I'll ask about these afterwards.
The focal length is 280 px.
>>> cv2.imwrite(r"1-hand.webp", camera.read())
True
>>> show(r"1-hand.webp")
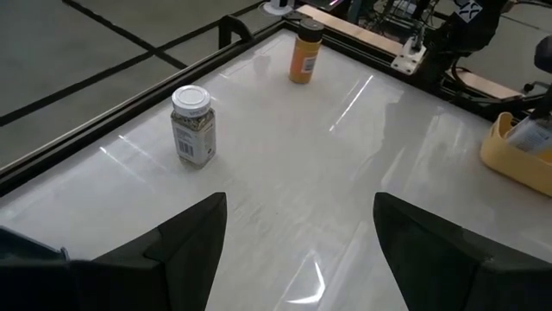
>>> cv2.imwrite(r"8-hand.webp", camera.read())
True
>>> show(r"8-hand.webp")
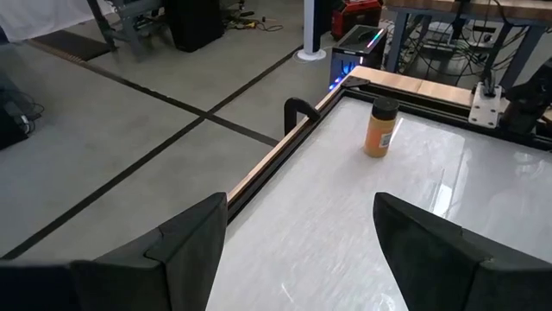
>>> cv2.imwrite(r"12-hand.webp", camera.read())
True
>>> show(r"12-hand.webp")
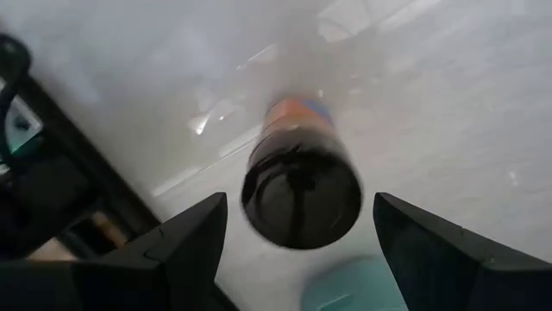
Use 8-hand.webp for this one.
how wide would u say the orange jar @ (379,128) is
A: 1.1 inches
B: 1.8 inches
B
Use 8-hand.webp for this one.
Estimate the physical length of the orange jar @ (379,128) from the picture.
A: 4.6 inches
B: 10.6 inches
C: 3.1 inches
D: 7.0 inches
A
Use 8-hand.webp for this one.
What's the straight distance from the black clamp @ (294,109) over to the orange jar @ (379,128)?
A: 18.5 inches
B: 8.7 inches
B
